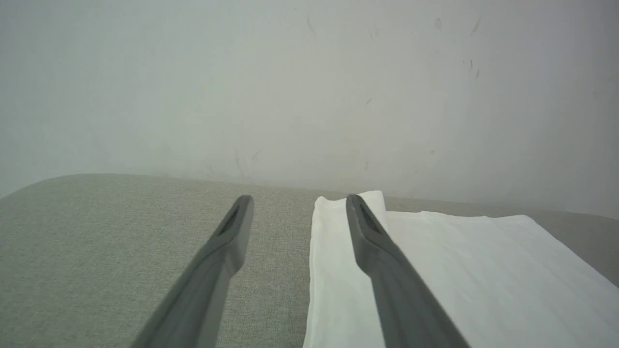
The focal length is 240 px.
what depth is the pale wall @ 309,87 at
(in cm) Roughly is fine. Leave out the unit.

42

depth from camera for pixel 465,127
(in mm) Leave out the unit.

455

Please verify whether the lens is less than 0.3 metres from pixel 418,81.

no

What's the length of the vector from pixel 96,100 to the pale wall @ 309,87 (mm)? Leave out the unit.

393

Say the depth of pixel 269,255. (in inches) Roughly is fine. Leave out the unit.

9

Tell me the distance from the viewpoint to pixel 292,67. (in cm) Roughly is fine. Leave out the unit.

40

